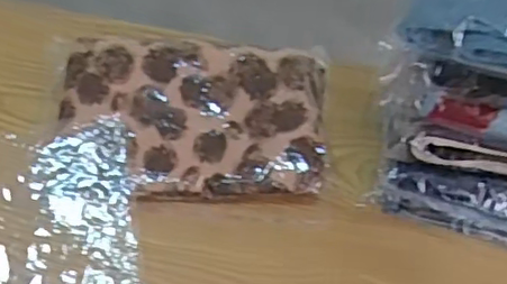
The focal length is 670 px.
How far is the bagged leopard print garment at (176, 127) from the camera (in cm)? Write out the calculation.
Edges: (58, 114), (322, 119)
True span ~ 25.3 cm
Span in the image = sqrt((322 - 58)**2 + (119 - 114)**2) = 264 px
Depth = focal length * true span / span in the image = 670 * 25.3 / 264 = 64.2 cm
